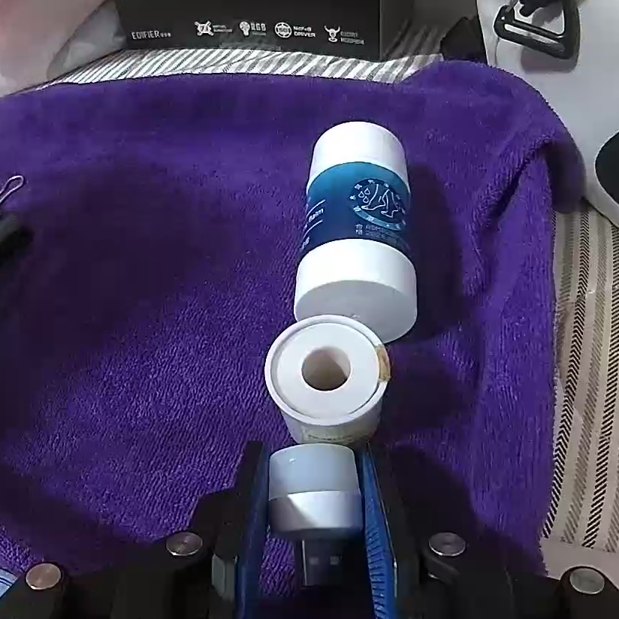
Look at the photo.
Q: Do you know how wide the white roll at pixel <325, 367> is? Roughly is fine.
A: 1 inch
